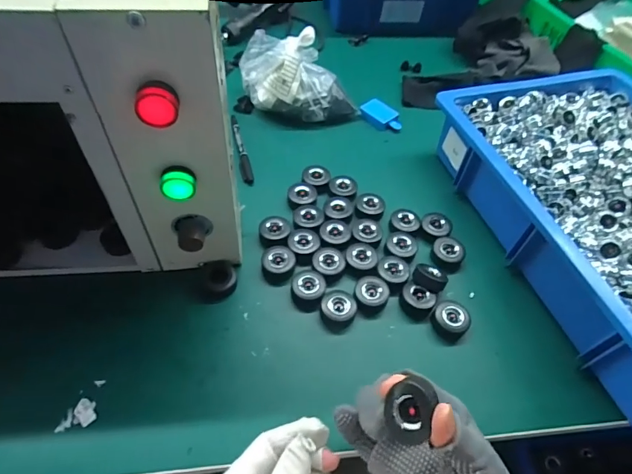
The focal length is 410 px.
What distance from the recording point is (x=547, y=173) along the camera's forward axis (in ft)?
1.561

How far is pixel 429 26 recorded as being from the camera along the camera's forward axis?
78.9 centimetres

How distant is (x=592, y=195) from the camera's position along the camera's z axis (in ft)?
1.525

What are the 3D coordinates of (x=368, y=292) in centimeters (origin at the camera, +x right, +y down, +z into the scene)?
(5.7, 6.0, 43.9)

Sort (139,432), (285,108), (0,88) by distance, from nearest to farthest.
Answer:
(0,88), (139,432), (285,108)

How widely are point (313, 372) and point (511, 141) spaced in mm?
366

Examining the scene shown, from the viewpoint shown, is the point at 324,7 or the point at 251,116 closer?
the point at 251,116

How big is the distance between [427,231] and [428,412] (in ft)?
0.882

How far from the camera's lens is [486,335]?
1.423 feet

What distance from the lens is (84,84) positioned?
270 mm

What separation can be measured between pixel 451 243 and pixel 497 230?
0.215 ft

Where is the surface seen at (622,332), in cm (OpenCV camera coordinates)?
(25.9, 8.1, 34.7)

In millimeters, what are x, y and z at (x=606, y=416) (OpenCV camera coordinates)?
(277, 171, 390)

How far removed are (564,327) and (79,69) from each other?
1.605ft

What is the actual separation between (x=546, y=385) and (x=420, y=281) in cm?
15.8

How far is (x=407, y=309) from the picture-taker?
1.463ft

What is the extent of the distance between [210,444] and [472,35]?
29.82 inches

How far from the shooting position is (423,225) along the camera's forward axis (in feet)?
1.635

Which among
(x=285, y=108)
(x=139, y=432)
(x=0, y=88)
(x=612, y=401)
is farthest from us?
(x=285, y=108)

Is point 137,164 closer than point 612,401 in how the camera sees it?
Yes

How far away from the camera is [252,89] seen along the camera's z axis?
61.2 cm

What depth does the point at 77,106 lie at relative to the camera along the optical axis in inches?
11.14

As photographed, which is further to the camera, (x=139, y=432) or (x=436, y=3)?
(x=436, y=3)
